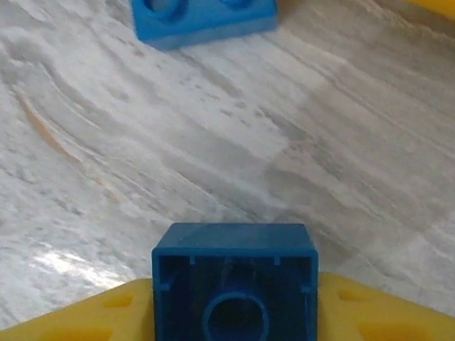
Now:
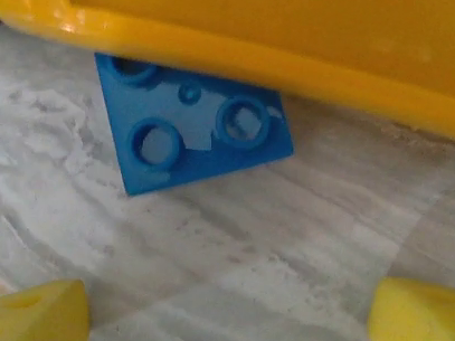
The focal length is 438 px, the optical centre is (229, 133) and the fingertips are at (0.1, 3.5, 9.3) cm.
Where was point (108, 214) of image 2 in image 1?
[126, 67]
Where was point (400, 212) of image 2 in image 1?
[374, 83]
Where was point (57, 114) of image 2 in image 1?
out of view
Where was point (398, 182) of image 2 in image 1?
[375, 57]
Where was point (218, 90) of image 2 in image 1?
out of view
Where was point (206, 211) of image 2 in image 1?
[206, 70]
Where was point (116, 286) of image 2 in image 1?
[130, 127]
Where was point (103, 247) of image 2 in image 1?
[120, 95]
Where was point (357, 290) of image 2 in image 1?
[328, 146]
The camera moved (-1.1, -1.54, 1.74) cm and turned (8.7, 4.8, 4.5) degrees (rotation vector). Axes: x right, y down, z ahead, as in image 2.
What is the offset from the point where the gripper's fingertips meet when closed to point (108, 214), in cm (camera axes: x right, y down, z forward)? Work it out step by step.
Same point in image 1: (126, 67)
Lens distortion: small
Corrected for the turn = (126, 67) rotated by (-8.7, -4.8, -4.5) degrees = (85, 143)
Disparity in y = 143 - 214 = -71 px
Pixels from centre = 143 - 133 = 10 px
Depth = (focal length * move down - pixels from centre * move ahead) / disparity = (438 * (-1.54) - 10 * 1.74) / (-71) = (-674.52 - 17.4) / (-71) = -691.92 / (-71) = 9.7 cm
Right of the camera = (x - centre x) * depth / focal length = (108 - 229) * 9.7 / 438 = -2.7 cm
Down from the camera = (y - centre y) * depth / focal length = (214 - 133) * 9.7 / 438 = 1.8 cm
From the fingertips = (right, down, depth) - fingertips = (-2.7, 1.8, 9.7) - (0.1, 3.5, 9.3) = (-2.8, -1.7, 0.4) cm
Would closing now pinch that exact spot? maybe
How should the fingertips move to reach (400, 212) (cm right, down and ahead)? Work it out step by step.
Same point in image 1: (374, 83)
Lens distortion: small
Corrected for the turn = (374, 83) rotated by (-8.7, -4.8, -4.5) degrees = (332, 141)
Disparity in y = 141 - 212 = -71 px
Pixels from centre = 141 - 133 = 8 px
Depth = (focal length * move down - pixels from centre * move ahead) / disparity = (438 * (-1.54) - 8 * 1.74) / (-71) = (-674.52 - 13.92) / (-71) = -688.44 / (-71) = 9.7 cm
Right of the camera = (x - centre x) * depth / focal length = (400 - 229) * 9.7 / 438 = 3.8 cm
Down from the camera = (y - centre y) * depth / focal length = (212 - 133) * 9.7 / 438 = 1.7 cm
From the fingertips = (right, down, depth) - fingertips = (3.8, 1.7, 9.7) - (0.1, 3.5, 9.3) = (3.7, -1.8, 0.4) cm
Would closing now pinch that exact spot? maybe
